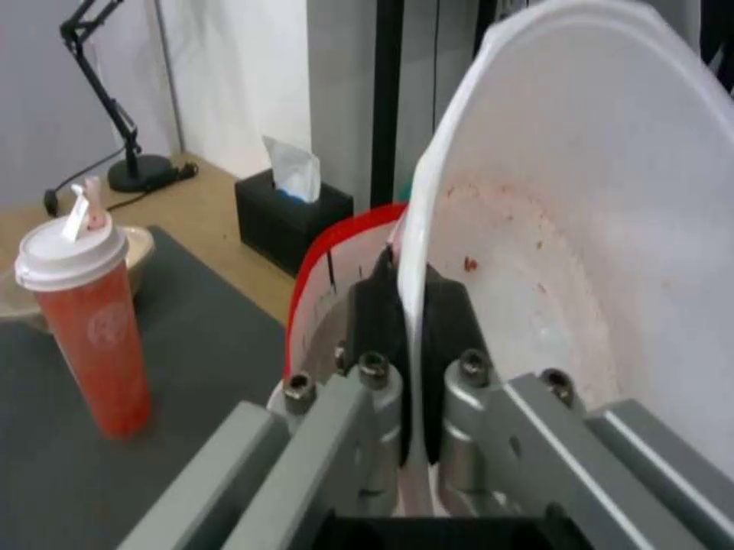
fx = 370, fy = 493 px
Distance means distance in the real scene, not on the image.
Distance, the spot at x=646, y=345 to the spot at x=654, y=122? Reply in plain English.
A straight line from the spot at x=646, y=345 to the spot at x=654, y=122 would be 9.0 centimetres long.
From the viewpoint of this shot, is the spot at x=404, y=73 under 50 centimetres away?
nope
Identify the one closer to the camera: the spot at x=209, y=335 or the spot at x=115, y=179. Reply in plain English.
Of the spot at x=209, y=335 and the spot at x=115, y=179, the shallower in depth is the spot at x=209, y=335.
